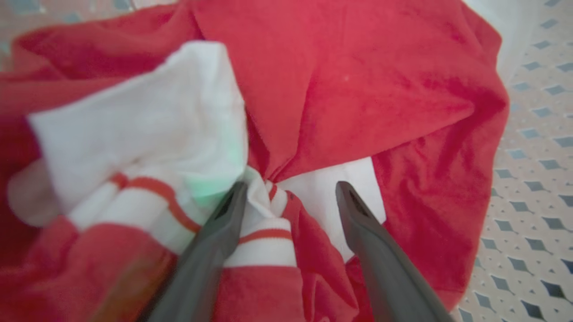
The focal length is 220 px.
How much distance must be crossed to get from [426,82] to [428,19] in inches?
1.61

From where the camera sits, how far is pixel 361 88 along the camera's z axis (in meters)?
0.137

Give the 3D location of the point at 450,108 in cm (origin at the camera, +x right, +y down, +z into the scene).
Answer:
(10.9, -4.2, 14.2)

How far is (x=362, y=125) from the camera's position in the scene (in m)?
0.136

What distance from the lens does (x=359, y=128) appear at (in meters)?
0.135

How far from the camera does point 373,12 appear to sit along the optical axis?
132mm

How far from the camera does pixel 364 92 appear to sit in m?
0.138

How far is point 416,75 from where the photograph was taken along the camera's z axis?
14.0cm

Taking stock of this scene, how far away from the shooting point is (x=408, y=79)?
140 mm

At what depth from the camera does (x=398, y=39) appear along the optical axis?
137 mm

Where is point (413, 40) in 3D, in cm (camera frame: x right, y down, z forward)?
(8.2, -8.5, 13.7)

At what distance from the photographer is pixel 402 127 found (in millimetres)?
139

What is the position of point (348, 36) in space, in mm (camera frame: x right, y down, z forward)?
(38, -83, 132)
